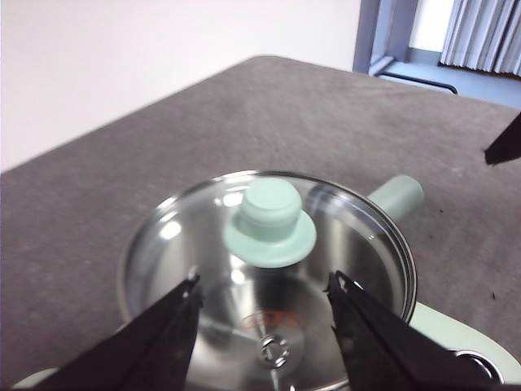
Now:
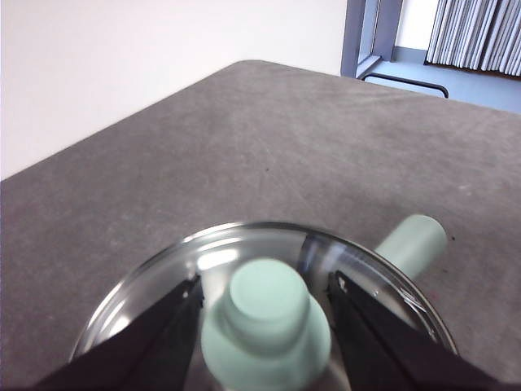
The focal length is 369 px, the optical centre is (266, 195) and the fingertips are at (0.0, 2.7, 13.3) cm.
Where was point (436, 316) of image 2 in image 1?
[405, 242]
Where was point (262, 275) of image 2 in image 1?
[270, 186]
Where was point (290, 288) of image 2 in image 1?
[288, 193]
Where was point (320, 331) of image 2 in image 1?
[308, 229]
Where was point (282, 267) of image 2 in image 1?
[284, 182]
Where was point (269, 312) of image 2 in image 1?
[273, 205]
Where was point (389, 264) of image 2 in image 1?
[369, 201]
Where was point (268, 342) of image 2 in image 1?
[271, 225]
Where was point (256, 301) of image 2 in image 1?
[264, 200]
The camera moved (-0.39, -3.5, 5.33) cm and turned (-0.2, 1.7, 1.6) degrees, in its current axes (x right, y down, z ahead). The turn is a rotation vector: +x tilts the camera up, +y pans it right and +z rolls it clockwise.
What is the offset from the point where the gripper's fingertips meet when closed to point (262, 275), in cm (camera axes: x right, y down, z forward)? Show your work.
In image 1: (270, 186)
Lens distortion: small
Without the rotation = (270, 186) rotated by (0.2, -1.7, -1.6) degrees = (259, 185)
Disparity in y = 185 - 275 = -90 px
Pixels from centre = 185 - 195 = -10 px
Depth = (focal length * move down - pixels from centre * move ahead) / disparity = (369 * (-3.5) - (-10) * 5.33) / (-90) = (-1291.5 - (-53.3)) / (-90) = -1238.2 / (-90) = 13.8 cm
Right of the camera = (x - centre x) * depth / focal length = (262 - 266) * 13.8 / 369 = -0.1 cm
Down from the camera = (y - centre y) * depth / focal length = (275 - 195) * 13.8 / 369 = 3.0 cm
From the fingertips = (right, down, depth) - fingertips = (-0.1, 3.0, 13.8) - (0.0, 2.7, 13.3) = (-0.1, 0.3, 0.5) cm
Would the fingertips close on that exact spot? yes
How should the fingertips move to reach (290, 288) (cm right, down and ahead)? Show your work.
In image 1: (288, 193)
Lens distortion: small
Without the rotation = (288, 193) rotated by (0.2, -1.7, -1.6) degrees = (277, 191)
Disparity in y = 191 - 288 = -97 px
Pixels from centre = 191 - 195 = -4 px
Depth = (focal length * move down - pixels from centre * move ahead) / disparity = (369 * (-3.5) - (-4) * 5.33) / (-97) = (-1291.5 - (-21.32)) / (-97) = -1270.18 / (-97) = 13.1 cm
Right of the camera = (x - centre x) * depth / focal length = (290 - 266) * 13.1 / 369 = 0.9 cm
Down from the camera = (y - centre y) * depth / focal length = (288 - 195) * 13.1 / 369 = 3.3 cm
From the fingertips = (right, down, depth) - fingertips = (0.9, 3.3, 13.1) - (0.0, 2.7, 13.3) = (0.9, 0.6, -0.2) cm
Would the fingertips close on that exact spot? yes
